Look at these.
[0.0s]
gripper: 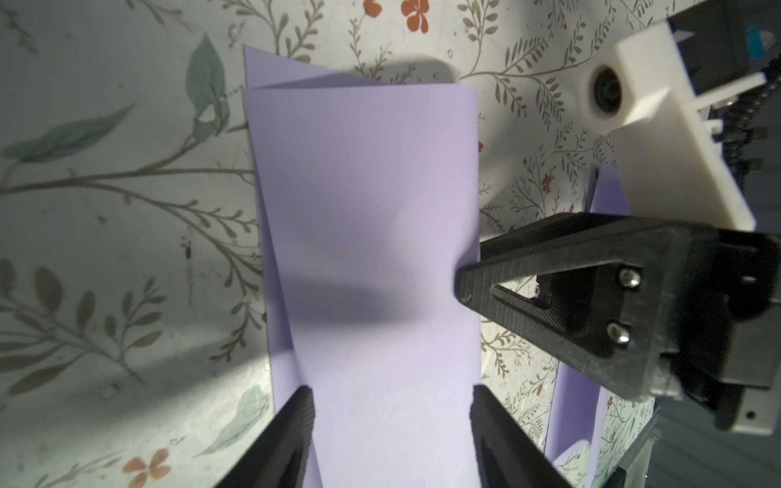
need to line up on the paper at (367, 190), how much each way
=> Translate 9 mm left and 56 mm up.
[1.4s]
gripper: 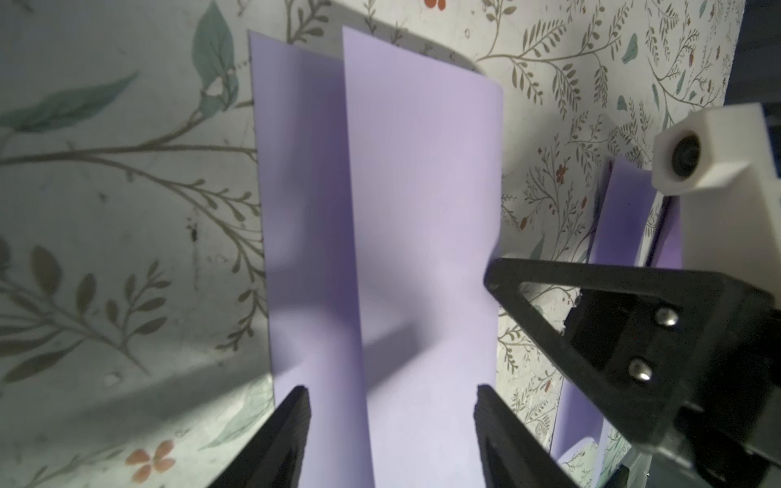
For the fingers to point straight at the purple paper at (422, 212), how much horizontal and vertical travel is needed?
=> 14 mm right and 47 mm up to line up with the purple paper at (422, 212).
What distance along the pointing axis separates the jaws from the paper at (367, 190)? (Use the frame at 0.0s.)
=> 45 mm forward.
